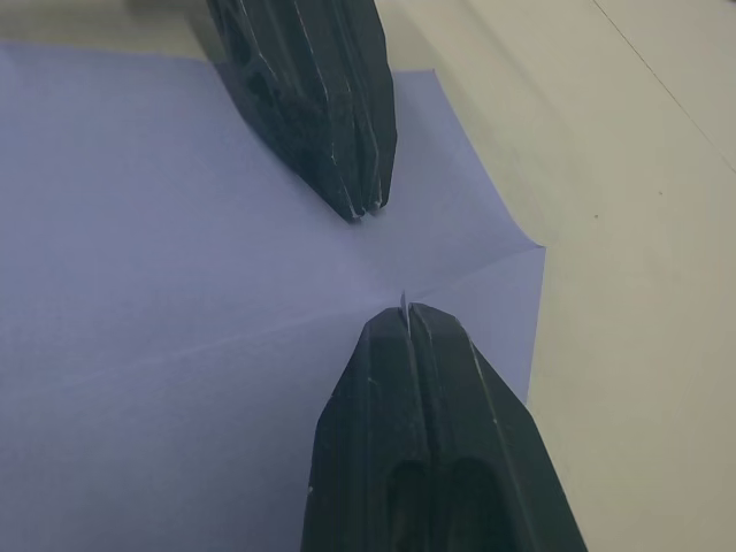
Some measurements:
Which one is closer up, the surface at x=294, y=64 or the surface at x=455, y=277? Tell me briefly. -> The surface at x=294, y=64, it seems.
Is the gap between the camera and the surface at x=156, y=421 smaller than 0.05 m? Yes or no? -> no
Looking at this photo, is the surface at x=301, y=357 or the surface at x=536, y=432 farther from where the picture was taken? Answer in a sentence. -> I think the surface at x=301, y=357.
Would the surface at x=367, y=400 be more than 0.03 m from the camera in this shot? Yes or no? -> yes
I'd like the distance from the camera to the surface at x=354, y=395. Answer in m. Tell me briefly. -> 0.065 m.
